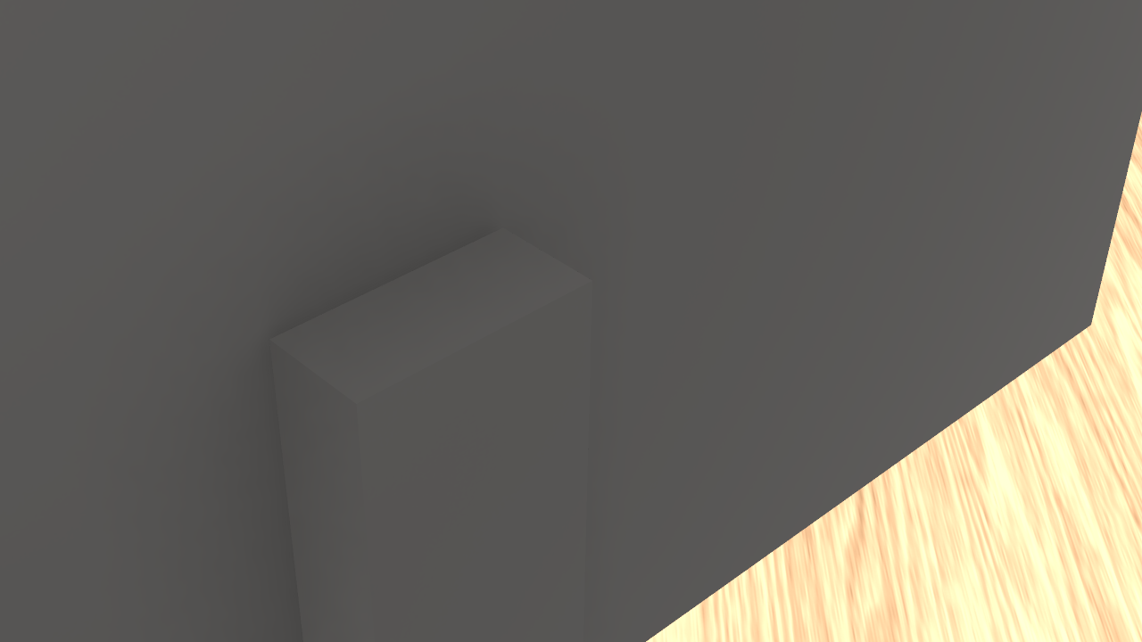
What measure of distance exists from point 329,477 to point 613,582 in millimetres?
135

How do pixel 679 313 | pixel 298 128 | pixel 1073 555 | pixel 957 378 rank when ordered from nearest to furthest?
pixel 298 128
pixel 679 313
pixel 957 378
pixel 1073 555

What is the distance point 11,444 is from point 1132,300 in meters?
0.649

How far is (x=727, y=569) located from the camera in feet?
1.497

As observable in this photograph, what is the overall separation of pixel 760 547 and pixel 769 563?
0.635ft

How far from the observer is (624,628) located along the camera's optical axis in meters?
0.430

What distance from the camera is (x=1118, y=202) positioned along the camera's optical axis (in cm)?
53.5

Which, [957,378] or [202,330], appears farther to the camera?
[957,378]

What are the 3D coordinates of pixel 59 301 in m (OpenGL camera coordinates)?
(-0.080, 0.003, -0.261)

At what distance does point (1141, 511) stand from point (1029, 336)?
0.188m

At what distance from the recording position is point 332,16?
27.4 centimetres

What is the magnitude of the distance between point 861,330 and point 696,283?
83 millimetres

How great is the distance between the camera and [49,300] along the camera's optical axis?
259 millimetres

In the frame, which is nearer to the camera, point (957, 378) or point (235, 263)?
point (235, 263)

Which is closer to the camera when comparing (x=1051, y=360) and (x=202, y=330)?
(x=202, y=330)

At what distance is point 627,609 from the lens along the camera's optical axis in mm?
427

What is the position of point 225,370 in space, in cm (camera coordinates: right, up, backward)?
(-6.0, -0.9, -29.2)

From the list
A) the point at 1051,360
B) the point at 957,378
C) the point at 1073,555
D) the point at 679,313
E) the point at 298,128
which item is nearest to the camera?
the point at 298,128

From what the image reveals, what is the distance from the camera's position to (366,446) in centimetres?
28.6

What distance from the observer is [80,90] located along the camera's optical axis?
9.72 inches

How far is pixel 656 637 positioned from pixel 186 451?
0.354m

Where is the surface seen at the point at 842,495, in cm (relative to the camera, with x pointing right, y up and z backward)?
(7.9, -5.1, -48.6)

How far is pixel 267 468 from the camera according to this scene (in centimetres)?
31.1
